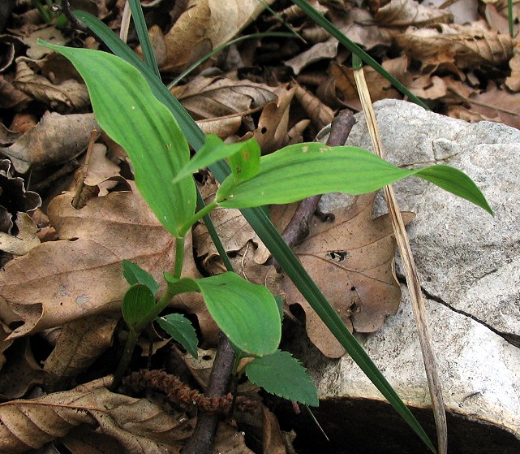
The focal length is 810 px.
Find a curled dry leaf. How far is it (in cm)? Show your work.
Pixel: (349, 271)
Opposite edges: (333, 357), (365, 195)
Apparent size = √((365 − 333)² + (357 − 195)²) = 165 px
Actual size ≈ 6.9 cm
Distance from the camera = focal length × actual size ÷ apparent size = 810 × 6.9 ÷ 165 = 33.9 cm
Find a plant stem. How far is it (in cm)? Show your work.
Pixel: (126, 356)
Opposite edges: (113, 388), (135, 330)
Apparent size = √((135 − 113)² + (388 − 330)²) = 62 px
Actual size ≈ 2.3 cm
Distance from the camera = focal length × actual size ÷ apparent size = 810 × 2.3 ÷ 62 = 30.0 cm
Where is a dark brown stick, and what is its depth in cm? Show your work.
Pixel: (312, 203)
Opposite edges: (273, 263), (350, 110)
Apparent size = √((350 − 273)² + (263 − 110)²) = 171 px
Actual size ≈ 7.4 cm
Distance from the camera = focal length × actual size ÷ apparent size = 810 × 7.4 ÷ 171 = 35.1 cm
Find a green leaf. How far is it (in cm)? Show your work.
Pixel: (265, 231)
Opposite edges: (77, 10), (434, 449)
Apparent size = √((434 − 77)² + (449 − 10)²) = 566 px
Actual size ≈ 19.7 cm
Distance from the camera = focal length × actual size ÷ apparent size = 810 × 19.7 ÷ 566 = 28.2 cm
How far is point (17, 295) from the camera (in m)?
0.30
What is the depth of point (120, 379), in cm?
31.1
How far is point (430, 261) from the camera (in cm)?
33.2
